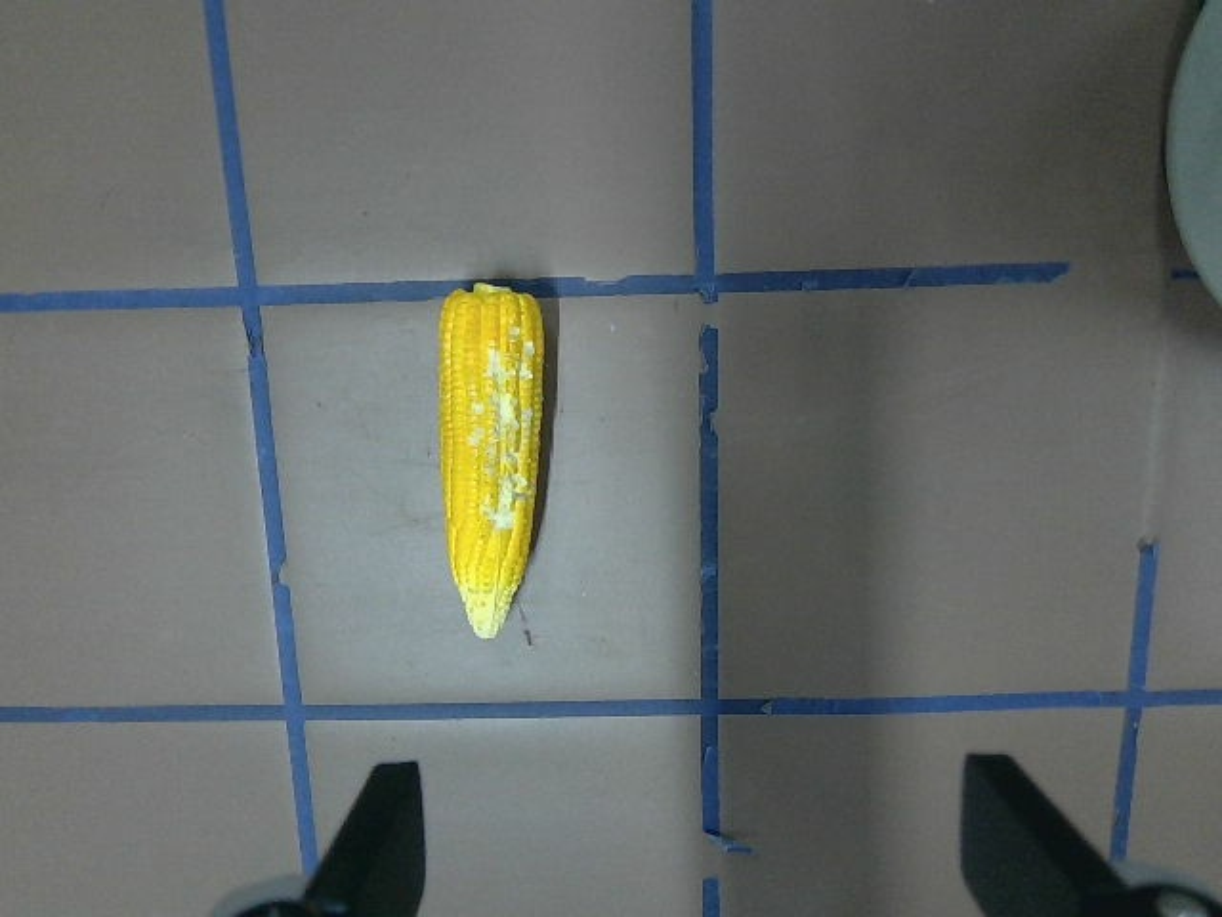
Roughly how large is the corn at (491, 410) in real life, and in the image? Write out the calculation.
True size ≈ 18.3 cm
Endpoints: (491, 285), (491, 637)
Apparent size = 637 - 285 = 352 px
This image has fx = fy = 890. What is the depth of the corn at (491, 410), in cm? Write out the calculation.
Distance from the camera = focal length × true size / apparent size = 890 × 18.3 / 352 = 46.3 cm
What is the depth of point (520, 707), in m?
0.517
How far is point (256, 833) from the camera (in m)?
0.544
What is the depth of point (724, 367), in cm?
46.9
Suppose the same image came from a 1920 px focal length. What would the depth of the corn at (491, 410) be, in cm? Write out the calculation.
Distance from the camera = focal length × true size / apparent size = 1920 × 18.3 / 352 = 99.8 cm
